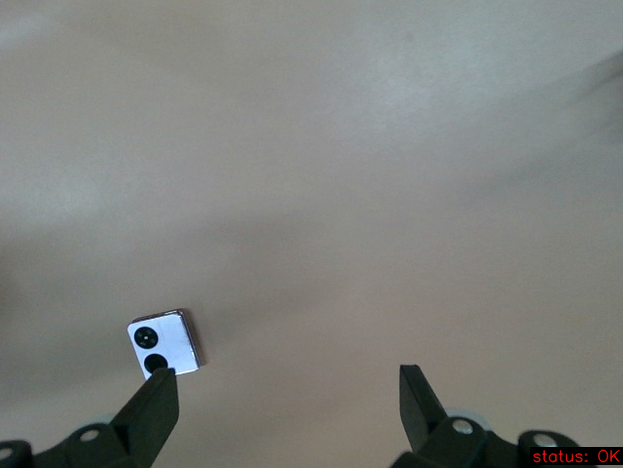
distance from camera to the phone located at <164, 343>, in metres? 0.489 metres.
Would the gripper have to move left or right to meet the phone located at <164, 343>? Left.
